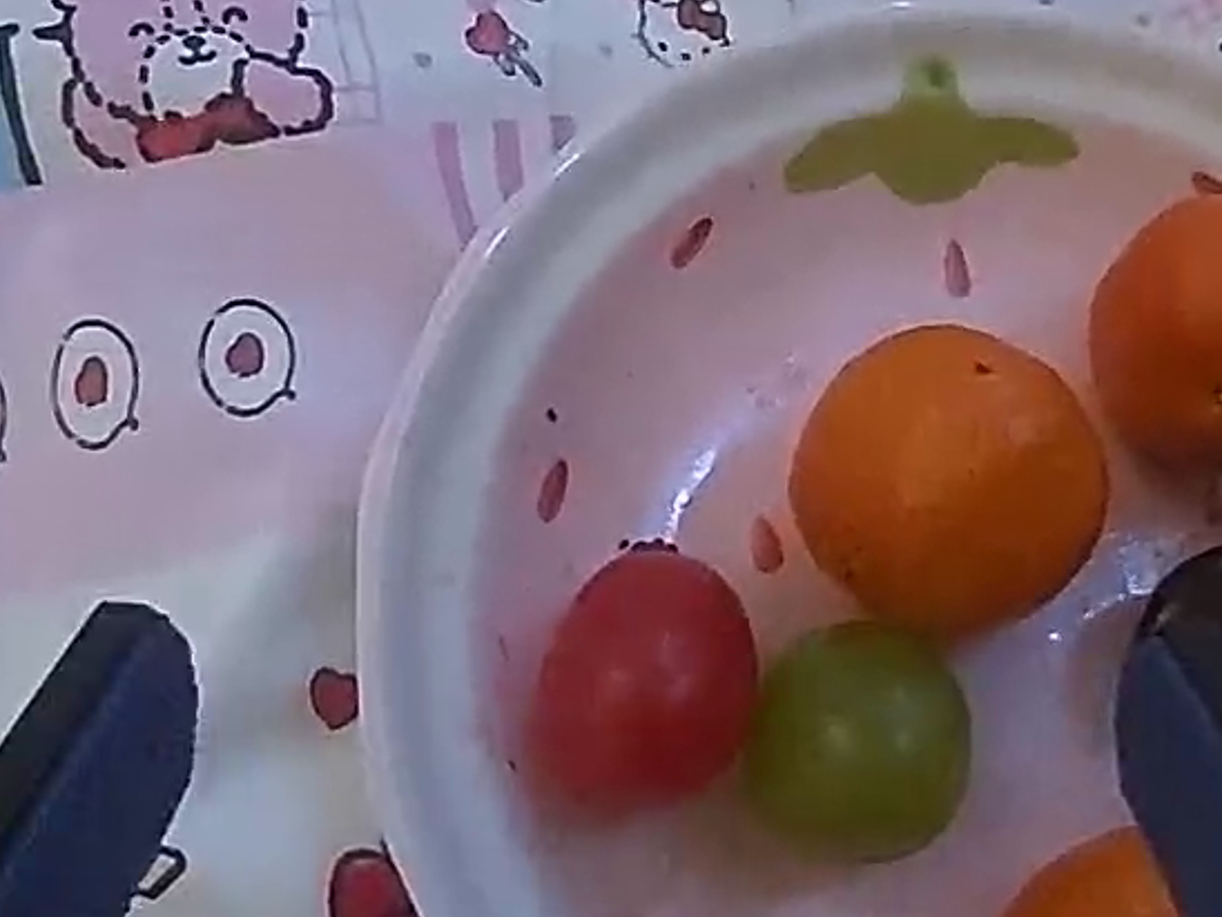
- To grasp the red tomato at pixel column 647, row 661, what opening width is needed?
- Around 2.8 cm
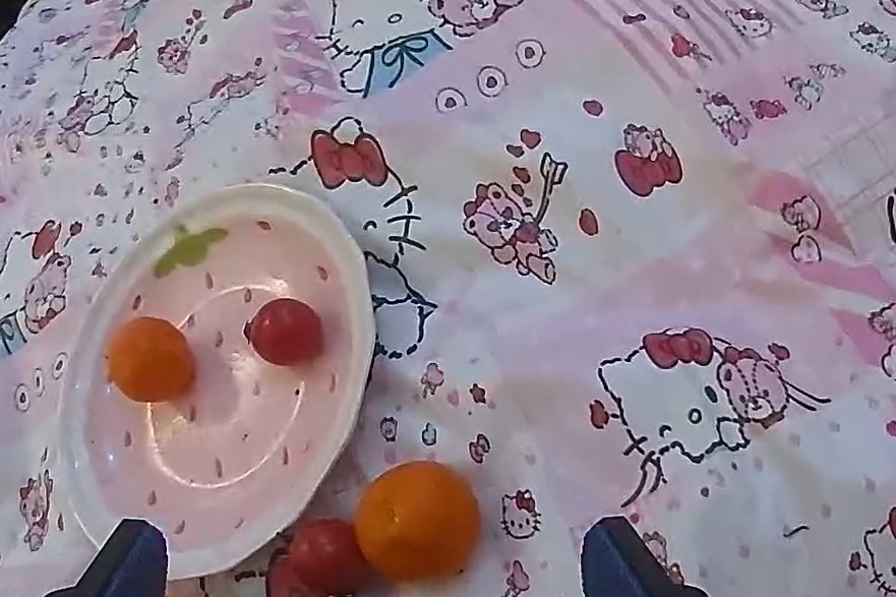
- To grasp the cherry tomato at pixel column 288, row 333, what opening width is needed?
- Around 3.1 cm
